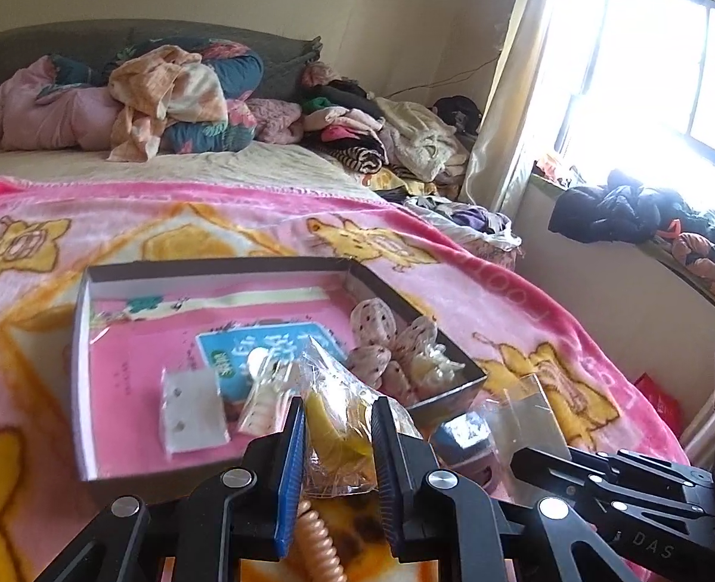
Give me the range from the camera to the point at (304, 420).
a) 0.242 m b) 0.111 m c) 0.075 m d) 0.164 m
b
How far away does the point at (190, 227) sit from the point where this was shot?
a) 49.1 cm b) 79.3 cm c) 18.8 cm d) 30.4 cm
a
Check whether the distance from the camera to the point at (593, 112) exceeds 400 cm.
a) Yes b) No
b
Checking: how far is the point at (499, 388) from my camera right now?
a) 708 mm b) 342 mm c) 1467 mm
b
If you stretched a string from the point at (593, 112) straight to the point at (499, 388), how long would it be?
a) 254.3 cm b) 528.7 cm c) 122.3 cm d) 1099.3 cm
a
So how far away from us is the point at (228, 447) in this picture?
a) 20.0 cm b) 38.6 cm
a
